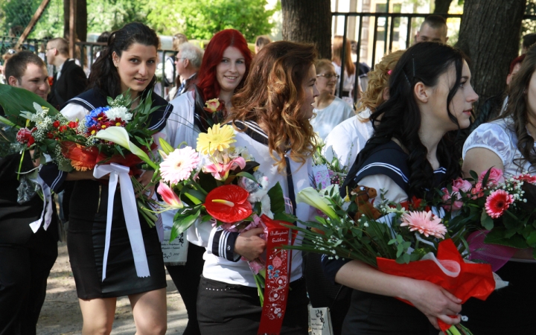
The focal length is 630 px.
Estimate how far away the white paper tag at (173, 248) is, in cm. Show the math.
Edge pixels: (170, 230), (170, 265)
True span ≈ 22.6 cm
Apparent span = 265 - 230 = 35 px
Distance from the camera = focal length · true span / apparent span = 630 · 22.6 / 35 = 406.8 cm
